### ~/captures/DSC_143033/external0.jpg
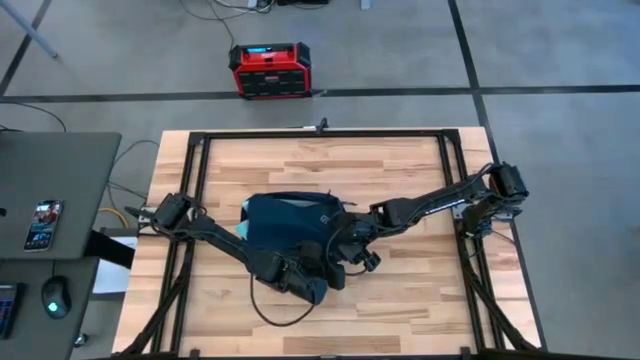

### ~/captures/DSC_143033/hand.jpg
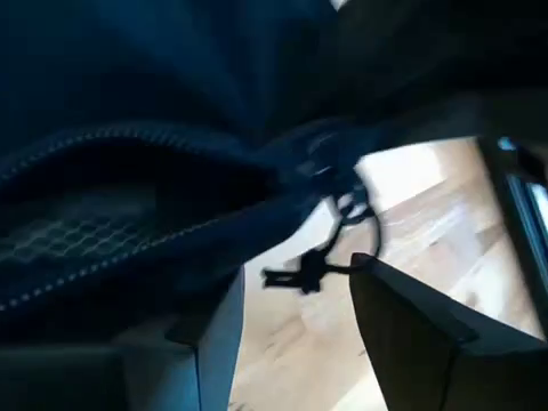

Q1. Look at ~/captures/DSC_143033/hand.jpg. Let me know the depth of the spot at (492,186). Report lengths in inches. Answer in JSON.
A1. {"estimate_in": 17.0}

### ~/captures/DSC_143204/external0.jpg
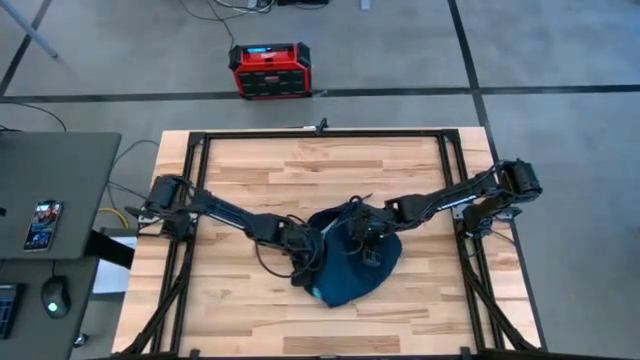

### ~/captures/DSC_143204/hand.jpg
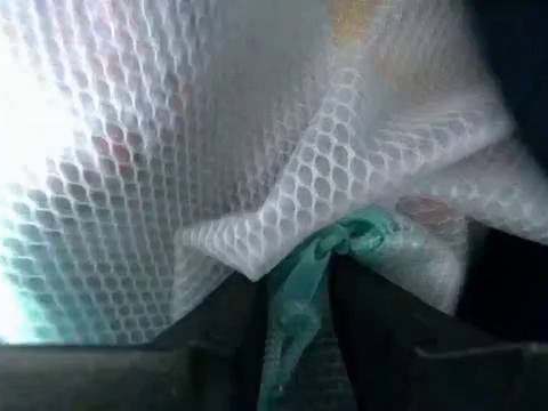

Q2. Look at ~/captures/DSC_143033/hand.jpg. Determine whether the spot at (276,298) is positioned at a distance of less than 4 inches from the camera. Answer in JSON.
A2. {"estimate": false}

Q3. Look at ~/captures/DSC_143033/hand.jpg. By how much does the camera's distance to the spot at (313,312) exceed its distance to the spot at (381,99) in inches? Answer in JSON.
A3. {"estimate_in": 5.0}

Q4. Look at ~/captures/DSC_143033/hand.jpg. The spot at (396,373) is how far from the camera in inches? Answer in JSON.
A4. {"estimate_in": 3.1}

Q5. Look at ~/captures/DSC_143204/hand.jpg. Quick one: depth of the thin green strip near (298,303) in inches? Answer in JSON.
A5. {"estimate_in": 3.8}

